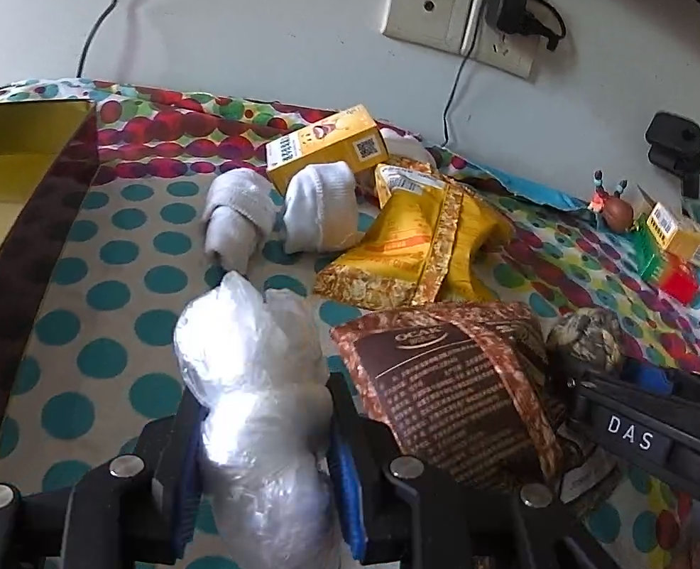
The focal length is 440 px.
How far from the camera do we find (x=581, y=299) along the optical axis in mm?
317

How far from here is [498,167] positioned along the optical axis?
1.590 ft

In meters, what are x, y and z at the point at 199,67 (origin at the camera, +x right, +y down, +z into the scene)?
(-0.152, -0.231, 0.403)

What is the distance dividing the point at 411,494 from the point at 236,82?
445mm

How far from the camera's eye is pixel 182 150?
348mm

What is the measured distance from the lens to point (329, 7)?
371 mm

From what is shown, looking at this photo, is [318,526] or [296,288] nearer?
[318,526]

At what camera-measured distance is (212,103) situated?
1.241 ft

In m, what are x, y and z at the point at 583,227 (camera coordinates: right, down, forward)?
(0.262, -0.058, 0.432)

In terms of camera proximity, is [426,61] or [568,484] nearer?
[568,484]

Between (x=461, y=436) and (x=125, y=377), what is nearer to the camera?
(x=461, y=436)

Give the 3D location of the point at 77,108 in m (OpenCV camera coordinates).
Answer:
(-0.206, -0.137, 0.269)

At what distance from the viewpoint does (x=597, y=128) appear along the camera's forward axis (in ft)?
1.467

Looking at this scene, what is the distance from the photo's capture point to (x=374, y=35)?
39.1 cm

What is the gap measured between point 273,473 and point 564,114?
50.3cm

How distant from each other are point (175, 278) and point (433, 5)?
1.183 feet

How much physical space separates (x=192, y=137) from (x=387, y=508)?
0.365 m

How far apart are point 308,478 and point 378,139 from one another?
255 millimetres

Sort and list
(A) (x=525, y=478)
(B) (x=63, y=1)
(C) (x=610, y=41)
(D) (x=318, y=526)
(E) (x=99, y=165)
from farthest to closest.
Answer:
(C) (x=610, y=41)
(B) (x=63, y=1)
(E) (x=99, y=165)
(A) (x=525, y=478)
(D) (x=318, y=526)

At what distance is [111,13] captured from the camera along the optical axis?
0.351 m

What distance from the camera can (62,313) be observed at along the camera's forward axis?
7.32 inches

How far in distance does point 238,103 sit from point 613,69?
1.415 ft

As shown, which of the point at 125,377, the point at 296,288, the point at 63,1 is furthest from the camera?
the point at 63,1
